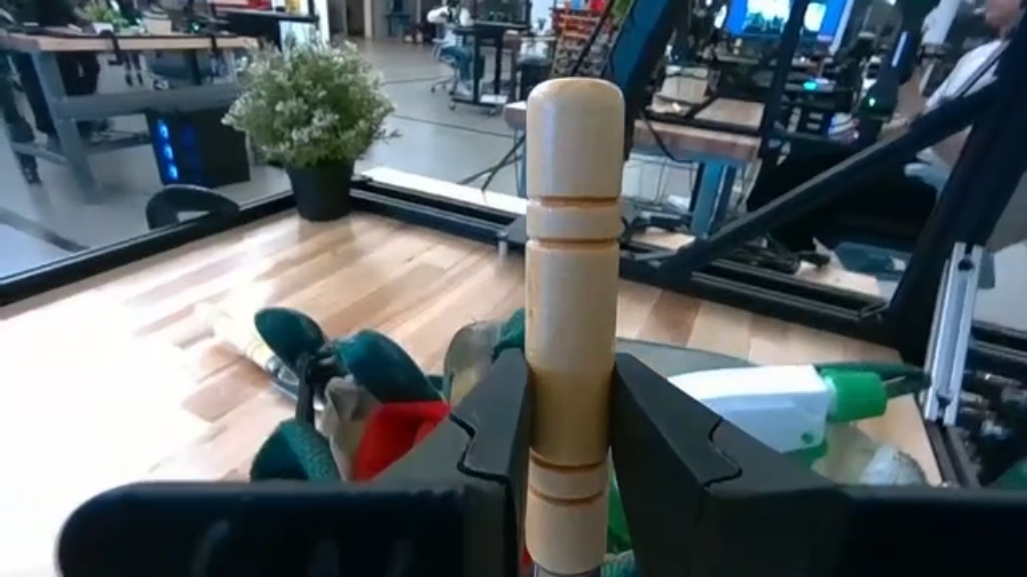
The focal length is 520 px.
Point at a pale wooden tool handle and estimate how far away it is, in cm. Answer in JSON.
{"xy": [575, 104], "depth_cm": 8.5}
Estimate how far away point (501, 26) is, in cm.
472.3
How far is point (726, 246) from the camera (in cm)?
52.7
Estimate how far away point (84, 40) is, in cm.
262.4
